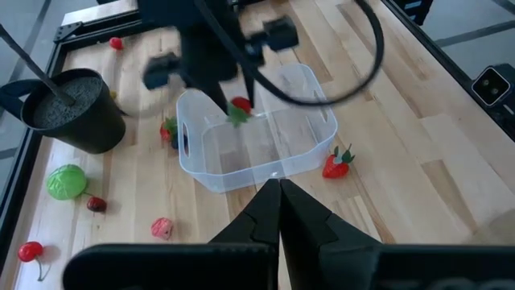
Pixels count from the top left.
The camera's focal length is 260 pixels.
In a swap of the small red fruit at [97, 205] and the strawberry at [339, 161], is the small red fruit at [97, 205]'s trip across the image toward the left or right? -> right
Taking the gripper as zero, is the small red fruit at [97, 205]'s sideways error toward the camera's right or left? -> left
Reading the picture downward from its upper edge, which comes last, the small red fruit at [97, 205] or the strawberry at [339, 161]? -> the small red fruit
